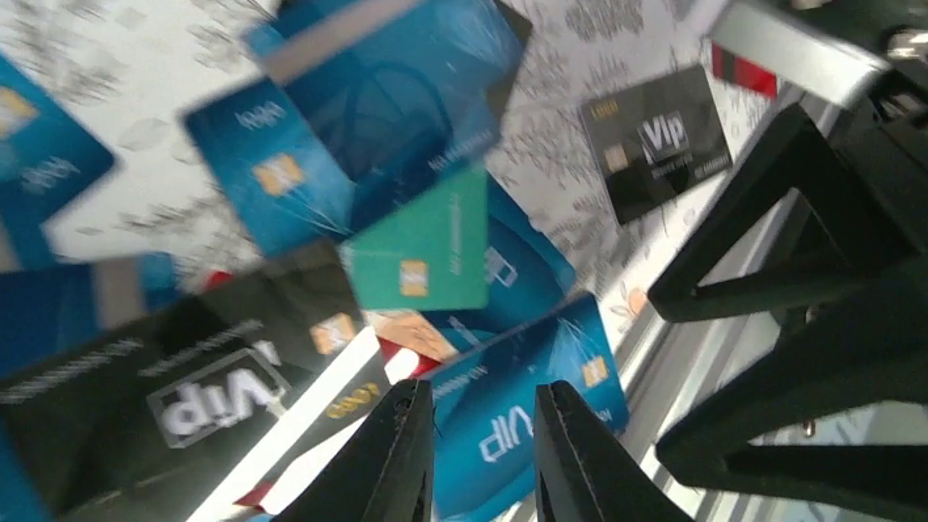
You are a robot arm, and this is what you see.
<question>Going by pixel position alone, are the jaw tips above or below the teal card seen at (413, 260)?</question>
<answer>below</answer>
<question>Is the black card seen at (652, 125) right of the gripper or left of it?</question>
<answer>right</answer>
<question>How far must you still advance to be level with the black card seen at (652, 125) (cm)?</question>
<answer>16.9 cm</answer>
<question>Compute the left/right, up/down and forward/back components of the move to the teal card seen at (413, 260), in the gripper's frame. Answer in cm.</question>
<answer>2.3 cm left, 2.1 cm down and 8.6 cm forward</answer>
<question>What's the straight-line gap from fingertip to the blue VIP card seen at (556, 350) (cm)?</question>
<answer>11.6 cm</answer>
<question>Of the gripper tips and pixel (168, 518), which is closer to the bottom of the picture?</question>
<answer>pixel (168, 518)</answer>
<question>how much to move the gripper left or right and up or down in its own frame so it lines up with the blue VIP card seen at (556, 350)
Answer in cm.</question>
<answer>2.6 cm right and 6.3 cm down</answer>
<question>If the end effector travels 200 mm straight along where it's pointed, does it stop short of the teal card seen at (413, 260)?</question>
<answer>no</answer>
